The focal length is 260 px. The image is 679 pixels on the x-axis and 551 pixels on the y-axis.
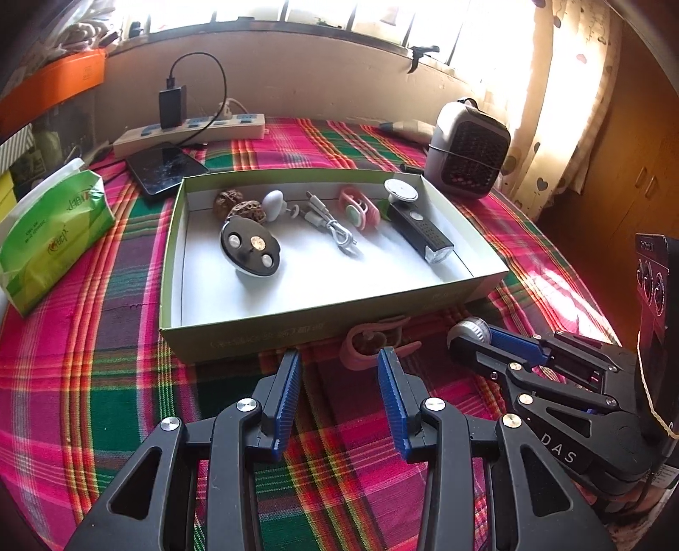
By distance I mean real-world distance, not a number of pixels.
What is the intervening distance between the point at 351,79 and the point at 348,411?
0.592 m

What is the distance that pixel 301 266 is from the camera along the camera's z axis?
182 millimetres

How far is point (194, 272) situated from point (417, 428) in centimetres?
15.9

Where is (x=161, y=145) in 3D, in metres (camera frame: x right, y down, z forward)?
(-0.251, -0.202, 0.264)

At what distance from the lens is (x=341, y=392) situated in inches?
5.20

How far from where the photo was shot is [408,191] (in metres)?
0.228

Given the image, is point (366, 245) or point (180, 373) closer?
point (180, 373)

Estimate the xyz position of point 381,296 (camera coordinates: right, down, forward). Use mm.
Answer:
(22, 4, 132)

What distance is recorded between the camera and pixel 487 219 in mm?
315

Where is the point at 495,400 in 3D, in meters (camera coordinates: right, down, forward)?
(0.106, 0.076, 0.143)

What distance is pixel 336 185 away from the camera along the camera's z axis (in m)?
0.233

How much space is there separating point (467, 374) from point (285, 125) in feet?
1.535

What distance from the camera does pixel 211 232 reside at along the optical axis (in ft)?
0.605

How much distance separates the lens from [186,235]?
0.177 m

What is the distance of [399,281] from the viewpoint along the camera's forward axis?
19.4 cm

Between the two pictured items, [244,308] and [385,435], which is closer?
[385,435]

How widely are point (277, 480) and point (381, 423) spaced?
6.2 centimetres

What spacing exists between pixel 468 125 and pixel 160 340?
373 millimetres

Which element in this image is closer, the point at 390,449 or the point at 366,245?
the point at 390,449

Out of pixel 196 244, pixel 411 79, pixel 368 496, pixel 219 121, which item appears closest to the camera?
pixel 368 496

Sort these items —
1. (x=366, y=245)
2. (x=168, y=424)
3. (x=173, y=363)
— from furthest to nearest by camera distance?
1. (x=366, y=245)
2. (x=173, y=363)
3. (x=168, y=424)

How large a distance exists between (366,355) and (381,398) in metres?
0.028

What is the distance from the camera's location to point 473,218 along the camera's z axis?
301mm
